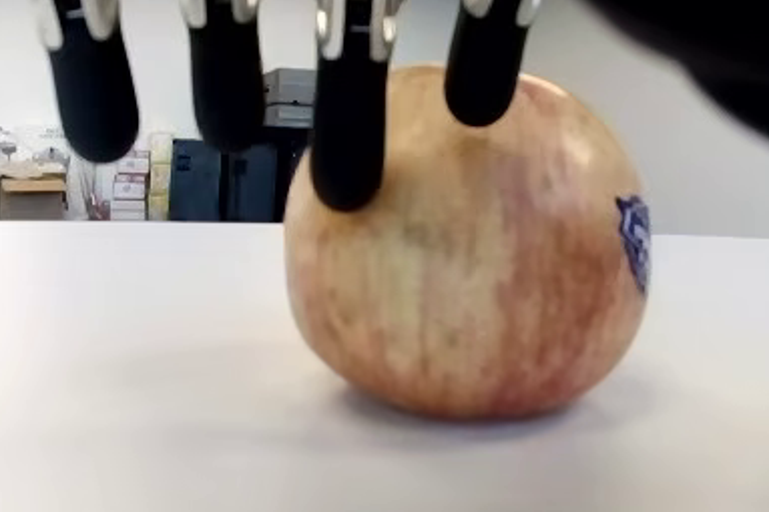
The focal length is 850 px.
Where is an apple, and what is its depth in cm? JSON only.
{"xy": [470, 276], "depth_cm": 14.5}
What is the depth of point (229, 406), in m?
0.172
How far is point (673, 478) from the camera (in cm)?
13.7
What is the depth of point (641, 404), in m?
0.182
